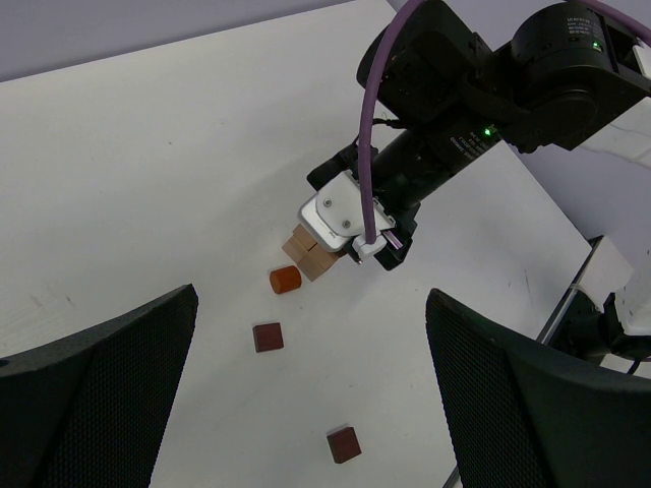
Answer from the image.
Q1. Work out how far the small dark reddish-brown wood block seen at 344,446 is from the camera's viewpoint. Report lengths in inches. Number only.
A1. 17.5

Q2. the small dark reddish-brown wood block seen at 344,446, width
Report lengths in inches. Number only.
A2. 1.3

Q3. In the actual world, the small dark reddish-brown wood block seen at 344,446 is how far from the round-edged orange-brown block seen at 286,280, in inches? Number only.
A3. 7.9

